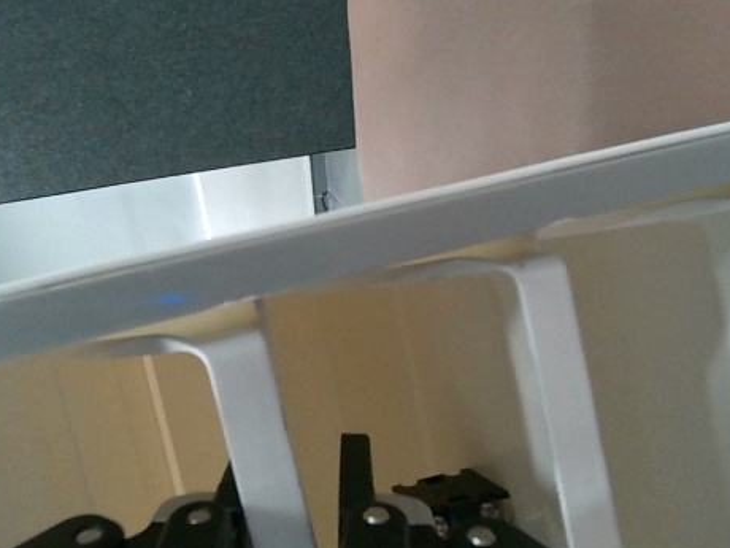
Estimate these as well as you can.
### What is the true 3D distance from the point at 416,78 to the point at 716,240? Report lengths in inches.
The point at 716,240 lies at a distance from the point at 416,78 of about 11.4 in.

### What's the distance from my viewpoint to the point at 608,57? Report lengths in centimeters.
From where the picture was taken, the point at 608,57 is about 23.7 cm away.

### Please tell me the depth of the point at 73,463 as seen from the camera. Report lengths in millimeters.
Along the camera's viewing axis, the point at 73,463 is 182 mm out.

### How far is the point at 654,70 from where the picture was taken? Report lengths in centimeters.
In camera coordinates, the point at 654,70 has a depth of 21.6 cm.

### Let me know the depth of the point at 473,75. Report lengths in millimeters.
The z-distance from the camera to the point at 473,75 is 343 mm.

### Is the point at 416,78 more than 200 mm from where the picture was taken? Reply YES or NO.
YES.

